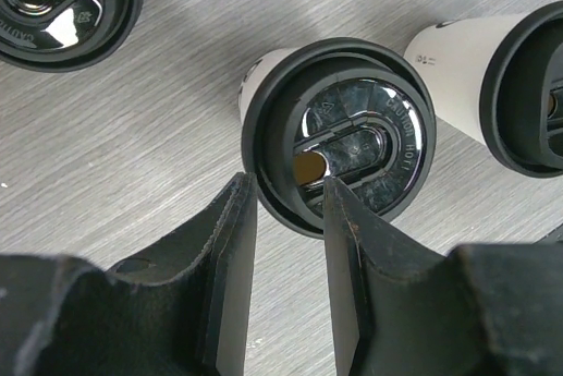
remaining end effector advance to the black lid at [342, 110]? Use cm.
Approx. 3.1 cm
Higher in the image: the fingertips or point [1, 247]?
The fingertips
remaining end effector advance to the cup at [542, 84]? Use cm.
Approx. 5.6 cm
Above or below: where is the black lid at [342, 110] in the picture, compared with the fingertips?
Above
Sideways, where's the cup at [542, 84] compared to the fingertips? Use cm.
Right 11.5 cm
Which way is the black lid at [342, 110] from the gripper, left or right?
Right
